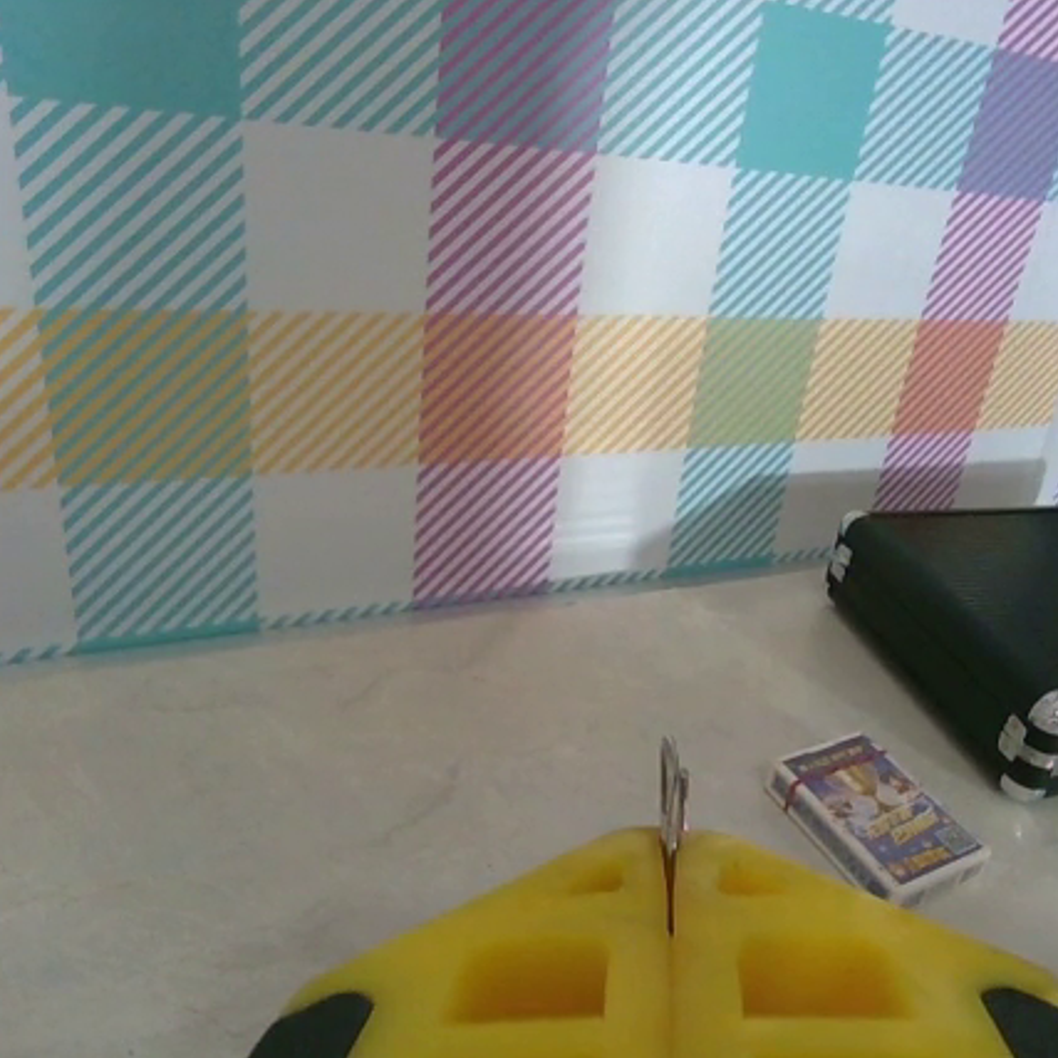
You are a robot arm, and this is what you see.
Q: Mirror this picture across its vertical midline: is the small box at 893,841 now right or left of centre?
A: left
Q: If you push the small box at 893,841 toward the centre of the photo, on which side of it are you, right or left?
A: right
